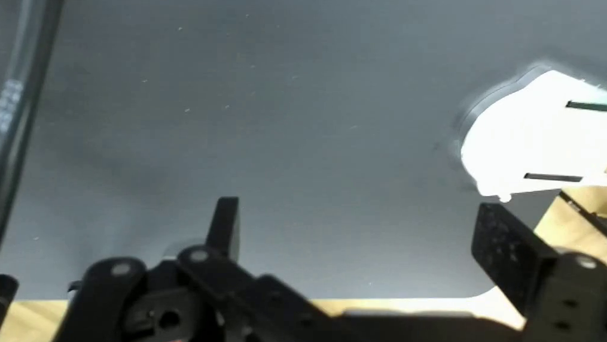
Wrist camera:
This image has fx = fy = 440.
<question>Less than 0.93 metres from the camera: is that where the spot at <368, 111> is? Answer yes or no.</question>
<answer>yes</answer>
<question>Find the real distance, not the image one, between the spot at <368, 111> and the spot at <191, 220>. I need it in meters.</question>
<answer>approximately 0.282 metres</answer>
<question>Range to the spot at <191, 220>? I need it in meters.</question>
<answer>approximately 0.607 metres</answer>
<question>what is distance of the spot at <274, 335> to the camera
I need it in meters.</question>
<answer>approximately 0.082 metres</answer>
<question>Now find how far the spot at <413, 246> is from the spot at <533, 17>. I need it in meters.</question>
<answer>approximately 0.373 metres</answer>
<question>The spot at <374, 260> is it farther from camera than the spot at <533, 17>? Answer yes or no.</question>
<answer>yes</answer>
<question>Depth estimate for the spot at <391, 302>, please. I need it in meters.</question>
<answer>approximately 0.818 metres</answer>
